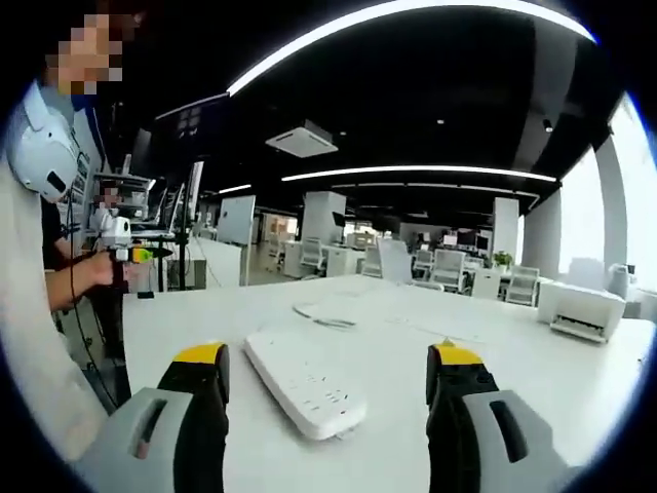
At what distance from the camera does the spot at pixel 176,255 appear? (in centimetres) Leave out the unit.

154.8

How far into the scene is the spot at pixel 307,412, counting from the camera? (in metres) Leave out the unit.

0.162

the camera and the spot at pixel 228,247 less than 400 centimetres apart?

Yes

